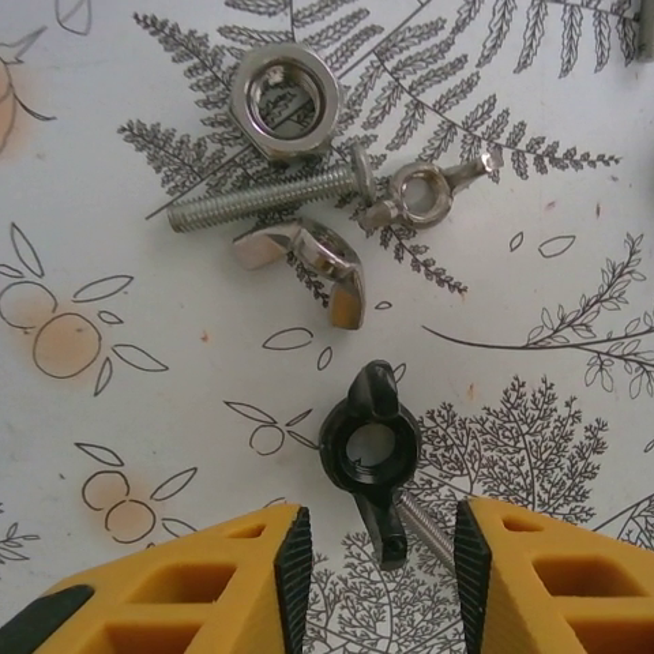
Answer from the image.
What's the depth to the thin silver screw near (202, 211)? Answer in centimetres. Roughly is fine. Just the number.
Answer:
10
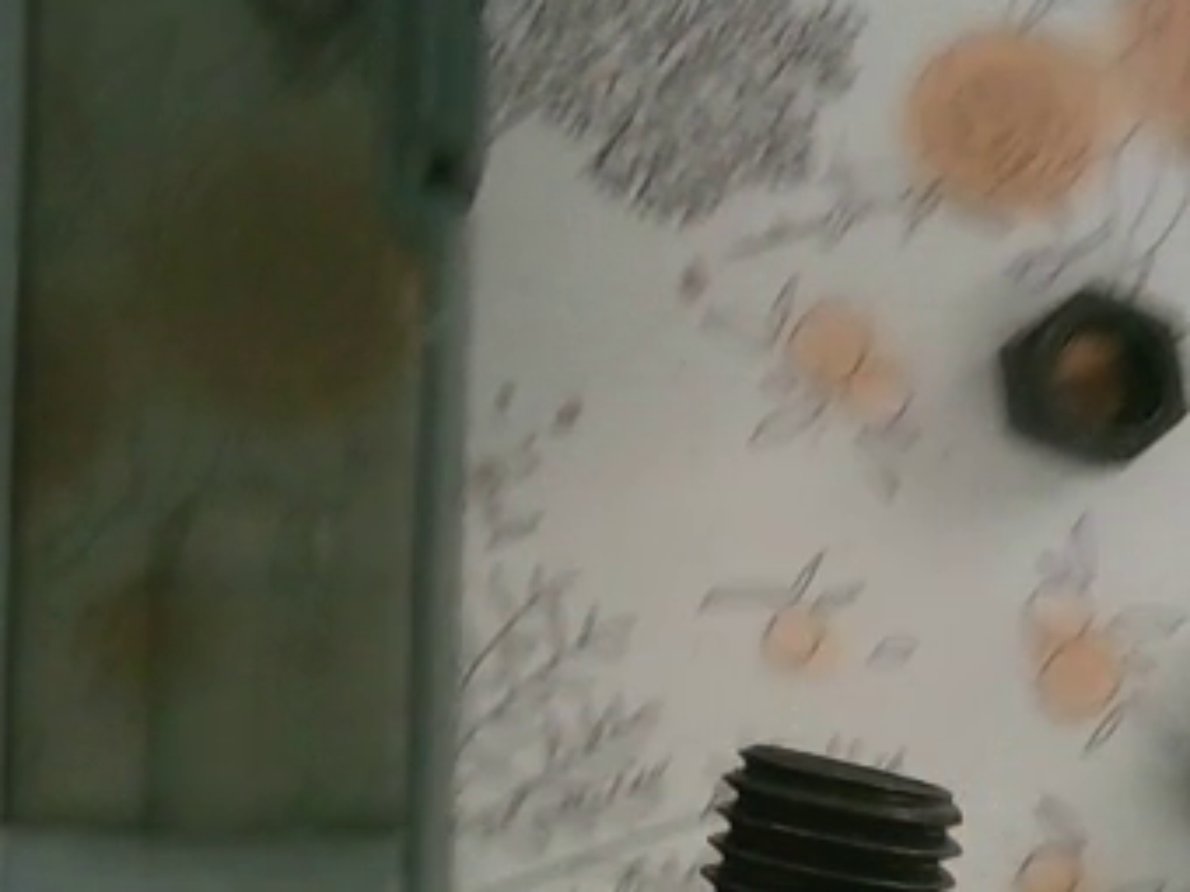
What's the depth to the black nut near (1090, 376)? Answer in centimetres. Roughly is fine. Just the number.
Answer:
19
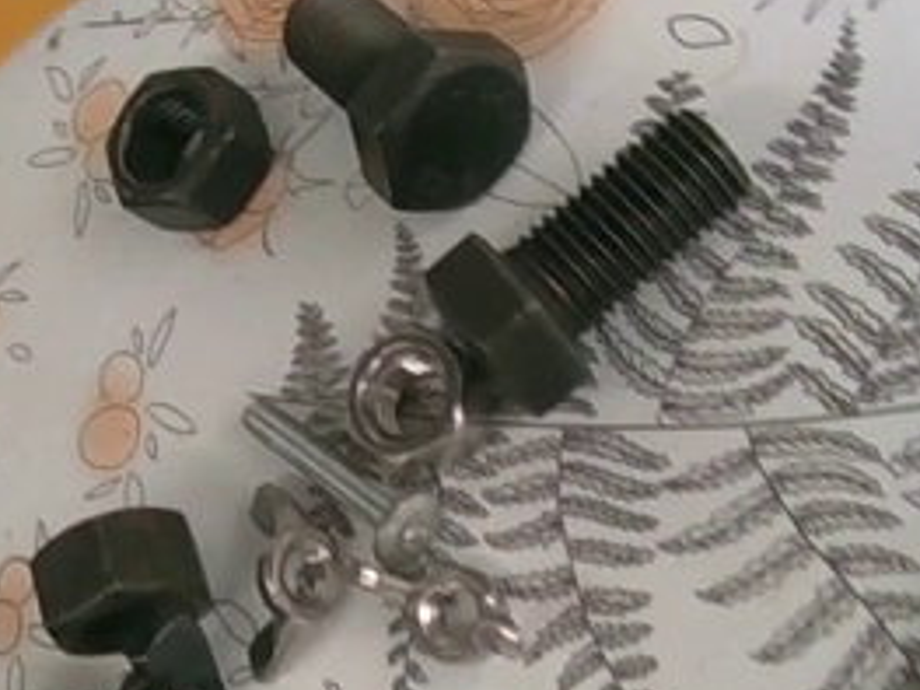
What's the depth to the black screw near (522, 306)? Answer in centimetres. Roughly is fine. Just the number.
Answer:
17
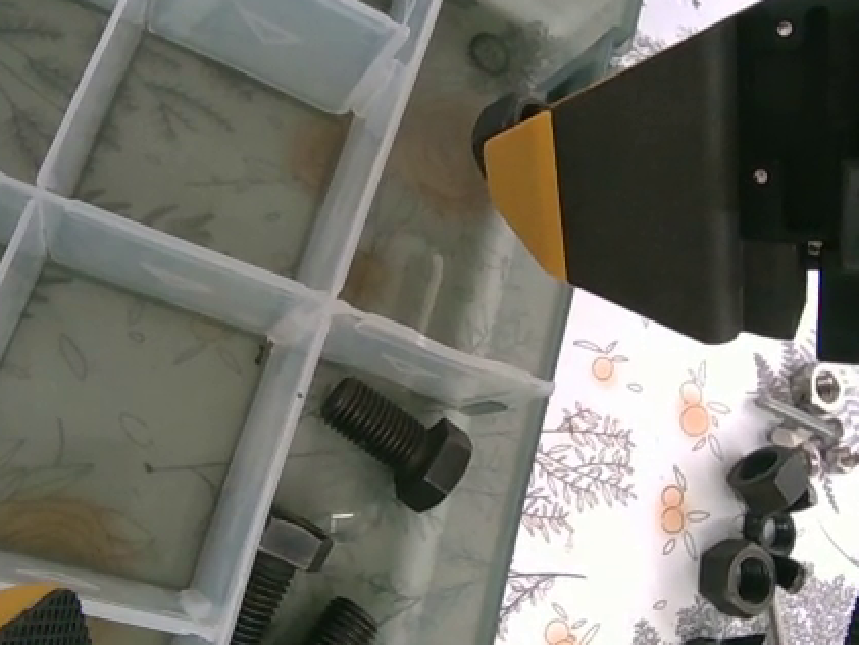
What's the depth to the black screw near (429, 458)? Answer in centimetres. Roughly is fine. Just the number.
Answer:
22
